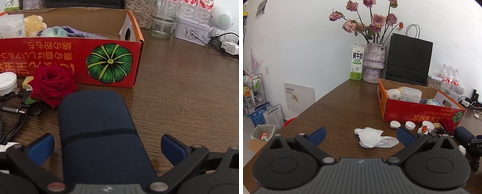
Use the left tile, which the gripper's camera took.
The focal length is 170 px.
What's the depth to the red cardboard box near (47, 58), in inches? ~8.4 inches.
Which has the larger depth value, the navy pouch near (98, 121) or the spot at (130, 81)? The spot at (130, 81).
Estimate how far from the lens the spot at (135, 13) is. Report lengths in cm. ~49.3 centimetres.
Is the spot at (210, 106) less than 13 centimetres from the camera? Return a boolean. False
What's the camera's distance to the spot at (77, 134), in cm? ~14.0 centimetres.
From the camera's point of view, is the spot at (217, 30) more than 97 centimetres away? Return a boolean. False
